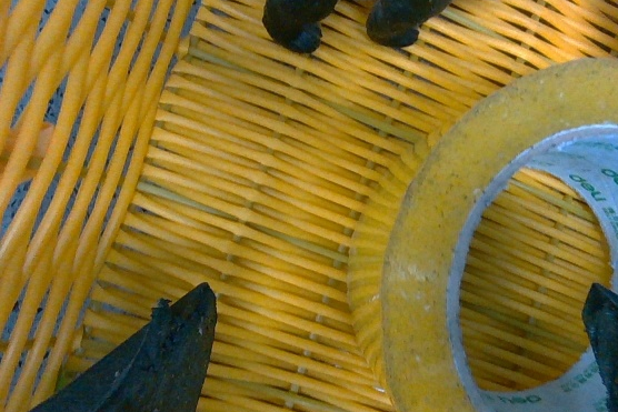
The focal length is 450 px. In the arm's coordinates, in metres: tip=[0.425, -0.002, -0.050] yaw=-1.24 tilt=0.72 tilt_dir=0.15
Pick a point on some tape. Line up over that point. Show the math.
Tape: at (445, 168)
Spot straight below the gripper: (400, 300)
Gap right in the image ≈ 0.005 m
Gap up in the image ≈ 0.027 m
Image right, in the arm's axes = (cos(yaw), sin(yaw)) = (cos(-1.24), sin(-1.24)) = (0.325, -0.946)
Image up, in the arm's axes = (-sin(yaw), cos(yaw)) = (0.946, 0.325)
Move = gap right · image right + gap up · image up = 0.005 · (0.325, -0.946) + 0.027 · (0.946, 0.325) = (0.027, 0.004) m
New position = tip + move = (0.425, -0.002) + (0.027, 0.004) = (0.452, 0.002) m
Length of the move = √(0.027² + 0.004²) = 0.027 m
Lined up already (within 0.02 m)? 0.027 ≥ 0.02, so no
